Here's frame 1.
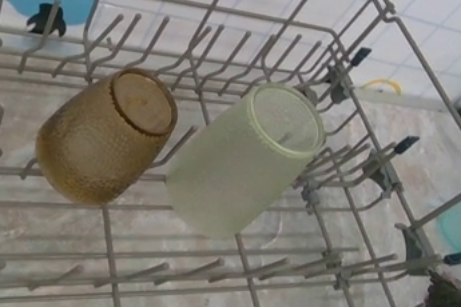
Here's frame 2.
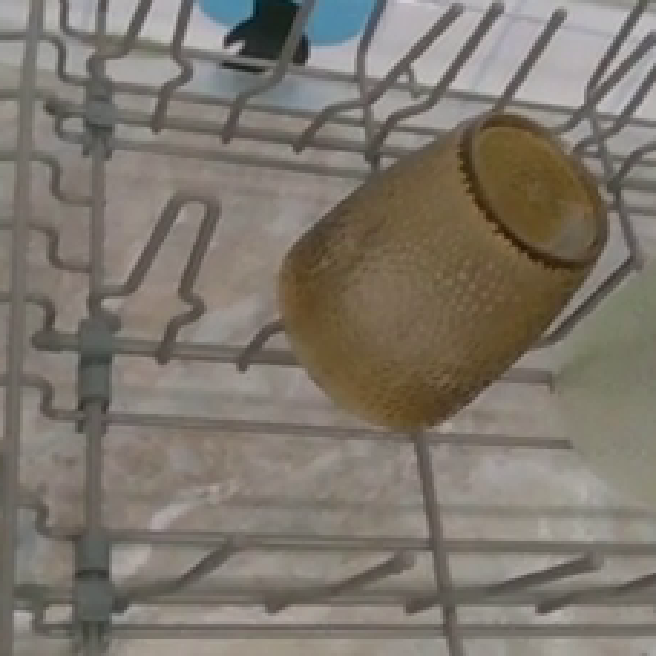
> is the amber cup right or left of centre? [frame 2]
right
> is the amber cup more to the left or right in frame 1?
left
